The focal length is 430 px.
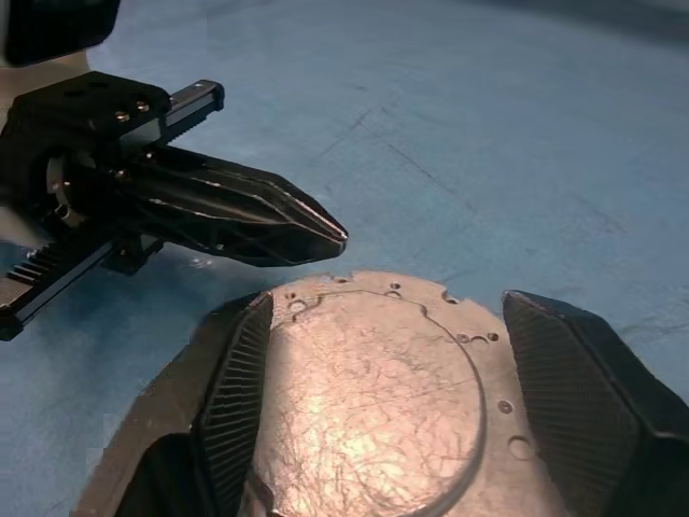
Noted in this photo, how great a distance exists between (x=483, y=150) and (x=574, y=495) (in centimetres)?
18.8

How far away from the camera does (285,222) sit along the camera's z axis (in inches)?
4.66

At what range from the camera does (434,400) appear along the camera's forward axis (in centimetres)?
9.2

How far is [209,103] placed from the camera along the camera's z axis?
159 mm

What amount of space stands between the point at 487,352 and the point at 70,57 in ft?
0.45

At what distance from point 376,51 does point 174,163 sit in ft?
0.87

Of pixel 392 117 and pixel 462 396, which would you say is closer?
pixel 462 396

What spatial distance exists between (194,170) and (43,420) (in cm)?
8.8

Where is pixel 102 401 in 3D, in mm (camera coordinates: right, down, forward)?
(-74, 45, 132)

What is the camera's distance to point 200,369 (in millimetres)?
71

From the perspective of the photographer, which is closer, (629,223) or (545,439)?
(545,439)

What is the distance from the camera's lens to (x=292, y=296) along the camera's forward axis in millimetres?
116

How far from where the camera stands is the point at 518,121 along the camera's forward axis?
0.25 metres

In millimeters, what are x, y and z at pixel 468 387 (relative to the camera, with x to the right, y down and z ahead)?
(28, 28, 93)

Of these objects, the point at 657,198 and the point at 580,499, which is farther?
the point at 657,198

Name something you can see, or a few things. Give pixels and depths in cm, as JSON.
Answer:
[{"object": "lid", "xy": [366, 399], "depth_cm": 9.3}]

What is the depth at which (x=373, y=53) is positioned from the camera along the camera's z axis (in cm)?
33.4

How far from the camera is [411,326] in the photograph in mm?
105
